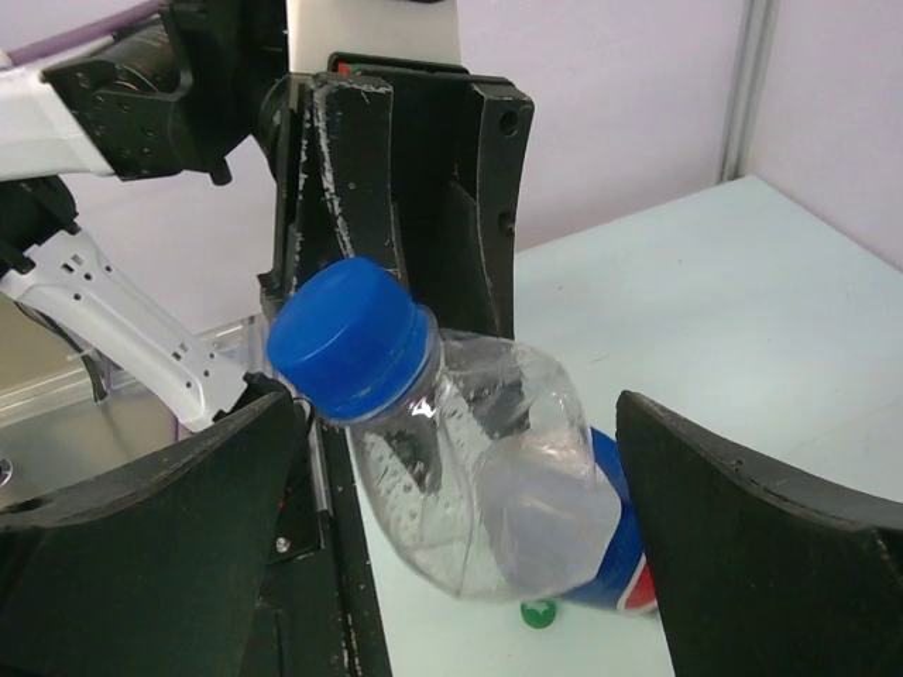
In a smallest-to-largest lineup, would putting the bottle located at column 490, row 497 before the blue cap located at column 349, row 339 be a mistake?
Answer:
yes
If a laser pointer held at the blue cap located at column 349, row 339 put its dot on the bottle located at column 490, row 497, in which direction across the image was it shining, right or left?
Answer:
right
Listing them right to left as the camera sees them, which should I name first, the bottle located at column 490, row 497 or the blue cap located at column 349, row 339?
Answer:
the bottle
